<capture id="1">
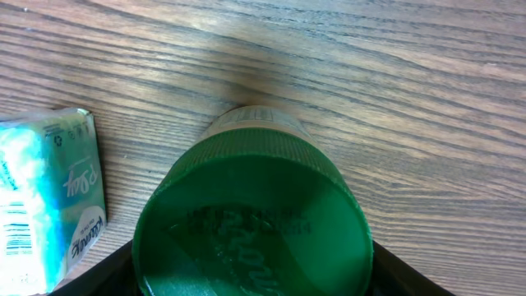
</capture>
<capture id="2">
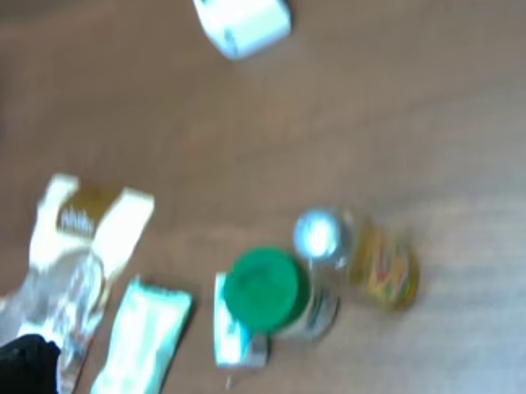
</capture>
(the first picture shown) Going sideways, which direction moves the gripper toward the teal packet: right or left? left
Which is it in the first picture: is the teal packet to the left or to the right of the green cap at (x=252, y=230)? left
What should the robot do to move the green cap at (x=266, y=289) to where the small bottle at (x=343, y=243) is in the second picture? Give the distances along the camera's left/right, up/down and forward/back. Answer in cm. right by 5.7 cm, then up by 4.7 cm, then back by 8.6 cm
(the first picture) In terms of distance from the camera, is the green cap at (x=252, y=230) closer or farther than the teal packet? closer
